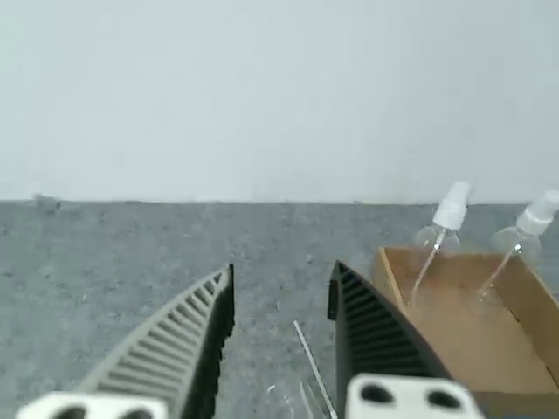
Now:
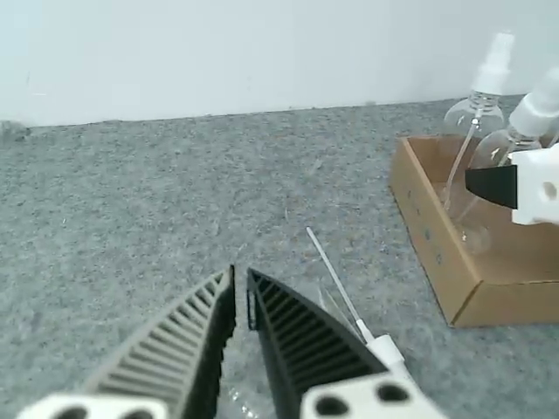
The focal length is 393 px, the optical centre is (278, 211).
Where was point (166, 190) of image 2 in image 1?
[175, 273]
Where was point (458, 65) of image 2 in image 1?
[434, 177]
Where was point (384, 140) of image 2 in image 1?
[367, 239]
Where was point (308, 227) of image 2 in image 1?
[295, 320]
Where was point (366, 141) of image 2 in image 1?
[351, 239]
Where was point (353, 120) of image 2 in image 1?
[341, 217]
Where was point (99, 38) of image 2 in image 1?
[132, 137]
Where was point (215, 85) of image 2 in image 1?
[225, 179]
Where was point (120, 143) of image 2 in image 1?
[138, 223]
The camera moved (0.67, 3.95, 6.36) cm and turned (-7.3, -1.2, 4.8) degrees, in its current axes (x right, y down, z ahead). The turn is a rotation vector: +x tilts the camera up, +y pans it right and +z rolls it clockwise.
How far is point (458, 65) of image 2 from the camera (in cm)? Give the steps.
In image 1: (434, 177)
Lens distortion: small
With the camera's turn undone = (434, 177) rotated by (7.3, 1.2, -4.8) degrees = (441, 111)
Parallax in y = 111 − 65 = 46 px
Pixels from centre = 111 − 211 = -100 px
Depth = (focal length × move down − pixels from centre × move ahead) / parallax = (393 × 3.95 − (-100) × 6.36) / 46 = (1552.35 − (-636)) / 46 = 2188.35 / 46 = 47.6 cm
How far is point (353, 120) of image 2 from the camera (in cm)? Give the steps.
In image 1: (341, 217)
Lens distortion: small
With the camera's turn undone = (341, 217) rotated by (7.3, 1.2, -4.8) degrees = (348, 161)
Parallax in y = 161 − 120 = 41 px
Pixels from centre = 161 − 211 = -50 px
Depth = (focal length × move down − pixels from centre × move ahead) / parallax = (393 × 3.95 − (-50) × 6.36) / 41 = (1552.35 − (-318)) / 41 = 1870.35 / 41 = 45.6 cm
